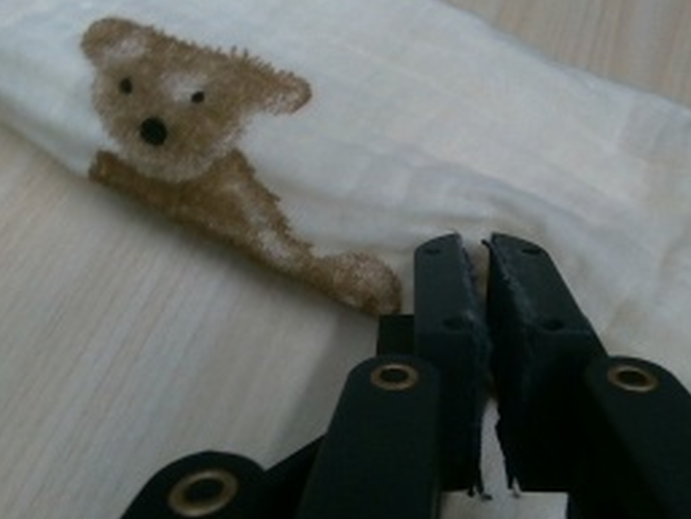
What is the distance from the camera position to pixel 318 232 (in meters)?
0.100

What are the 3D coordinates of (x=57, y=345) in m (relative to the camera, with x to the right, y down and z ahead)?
(-0.053, 0.016, 0.116)

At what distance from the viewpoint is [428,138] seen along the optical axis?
0.380 feet

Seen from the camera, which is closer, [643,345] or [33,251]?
[643,345]

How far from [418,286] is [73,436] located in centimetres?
6.8

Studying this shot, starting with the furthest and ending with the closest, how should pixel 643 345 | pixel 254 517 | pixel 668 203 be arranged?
pixel 668 203, pixel 643 345, pixel 254 517

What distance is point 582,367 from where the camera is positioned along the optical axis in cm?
7.2

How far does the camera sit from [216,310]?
0.389 ft

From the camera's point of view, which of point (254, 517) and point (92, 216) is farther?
point (92, 216)

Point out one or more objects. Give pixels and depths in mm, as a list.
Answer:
- cloth (461, 127): 119 mm

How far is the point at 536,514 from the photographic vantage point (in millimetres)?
103

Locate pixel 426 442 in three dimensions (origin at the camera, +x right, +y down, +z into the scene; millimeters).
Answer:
(8, 18, 58)

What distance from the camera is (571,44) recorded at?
0.148m

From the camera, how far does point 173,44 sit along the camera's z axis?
0.110 m

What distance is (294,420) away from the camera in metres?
0.110

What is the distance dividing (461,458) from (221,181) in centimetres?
6.6

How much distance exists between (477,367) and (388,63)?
7.6 cm
